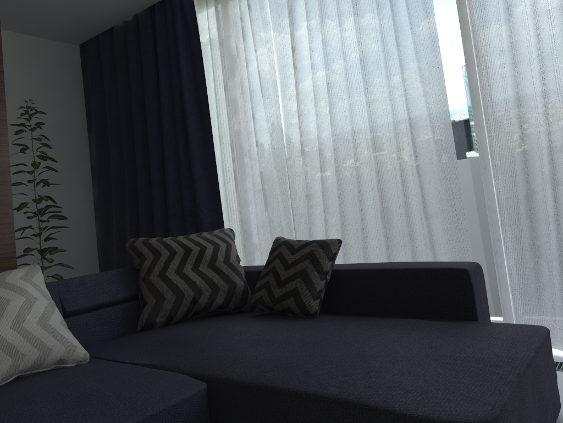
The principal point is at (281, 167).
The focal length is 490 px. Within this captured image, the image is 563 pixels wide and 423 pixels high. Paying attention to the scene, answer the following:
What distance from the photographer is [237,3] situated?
11.6 ft

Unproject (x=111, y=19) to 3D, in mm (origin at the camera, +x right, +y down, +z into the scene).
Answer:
(-1438, -1253, 4105)

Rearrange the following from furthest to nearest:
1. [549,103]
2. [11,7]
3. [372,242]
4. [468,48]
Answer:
[11,7] → [372,242] → [468,48] → [549,103]

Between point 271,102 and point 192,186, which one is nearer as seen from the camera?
point 271,102

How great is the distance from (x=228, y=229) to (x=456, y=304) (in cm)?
129

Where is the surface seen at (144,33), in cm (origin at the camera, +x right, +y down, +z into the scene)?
(-113, -111, 402)

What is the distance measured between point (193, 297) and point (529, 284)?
1.61 metres

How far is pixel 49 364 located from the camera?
1742mm

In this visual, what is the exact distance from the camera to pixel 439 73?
2614 millimetres

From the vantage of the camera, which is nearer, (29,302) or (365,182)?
(29,302)

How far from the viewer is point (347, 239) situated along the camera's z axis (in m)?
2.94

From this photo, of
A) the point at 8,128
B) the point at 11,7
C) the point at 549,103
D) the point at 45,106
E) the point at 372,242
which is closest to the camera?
the point at 549,103

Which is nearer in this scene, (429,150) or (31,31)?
(429,150)

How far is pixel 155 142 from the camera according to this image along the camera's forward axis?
12.8 feet

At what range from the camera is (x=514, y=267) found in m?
2.36

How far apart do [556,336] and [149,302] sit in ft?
6.25

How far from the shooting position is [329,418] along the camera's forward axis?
130 cm

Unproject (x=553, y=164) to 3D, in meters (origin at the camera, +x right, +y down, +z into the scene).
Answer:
(1.25, -0.01, 2.23)

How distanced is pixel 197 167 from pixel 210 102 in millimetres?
501

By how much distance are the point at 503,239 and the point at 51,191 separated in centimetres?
358

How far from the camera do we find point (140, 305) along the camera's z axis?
2.34 meters

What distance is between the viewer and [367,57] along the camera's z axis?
285 cm

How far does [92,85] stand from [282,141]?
219 cm
